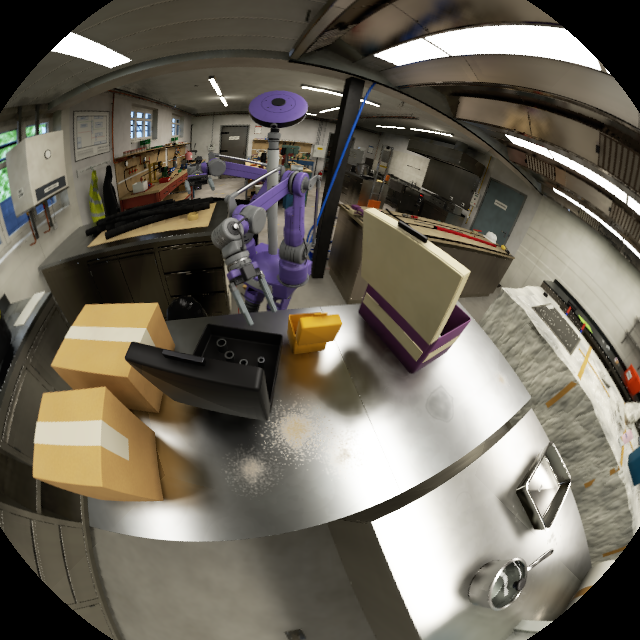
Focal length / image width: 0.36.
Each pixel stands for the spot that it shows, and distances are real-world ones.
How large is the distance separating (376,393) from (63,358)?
3.210ft

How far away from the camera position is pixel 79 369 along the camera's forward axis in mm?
344

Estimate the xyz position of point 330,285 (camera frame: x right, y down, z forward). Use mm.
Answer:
(124, -407, 2687)

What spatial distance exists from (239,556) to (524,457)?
1.502 metres

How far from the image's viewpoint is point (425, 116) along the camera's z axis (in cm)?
268.0

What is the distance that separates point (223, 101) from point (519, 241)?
7.293 meters

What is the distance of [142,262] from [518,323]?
10.041 ft

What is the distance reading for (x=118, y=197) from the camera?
211.0 centimetres

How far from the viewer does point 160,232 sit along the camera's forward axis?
4.290ft

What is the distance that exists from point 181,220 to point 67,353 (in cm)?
147.3

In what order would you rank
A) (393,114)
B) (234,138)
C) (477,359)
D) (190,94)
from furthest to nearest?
(234,138), (393,114), (190,94), (477,359)

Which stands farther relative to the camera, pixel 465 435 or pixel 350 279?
pixel 350 279

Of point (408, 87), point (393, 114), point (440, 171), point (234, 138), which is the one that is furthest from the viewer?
point (234, 138)

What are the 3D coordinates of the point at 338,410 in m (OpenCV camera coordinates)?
(0.055, 0.269, 0.646)

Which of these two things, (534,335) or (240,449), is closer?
(240,449)

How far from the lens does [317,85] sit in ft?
7.594

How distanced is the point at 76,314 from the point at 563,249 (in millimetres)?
7075

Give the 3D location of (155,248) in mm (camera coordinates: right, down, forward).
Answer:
(-1185, -515, 1304)

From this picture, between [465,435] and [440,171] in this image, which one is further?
[440,171]

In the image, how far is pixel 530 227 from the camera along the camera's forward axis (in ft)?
9.869

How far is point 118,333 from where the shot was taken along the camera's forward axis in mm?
454

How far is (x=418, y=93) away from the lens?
1.281 meters

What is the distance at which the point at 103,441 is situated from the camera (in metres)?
0.233
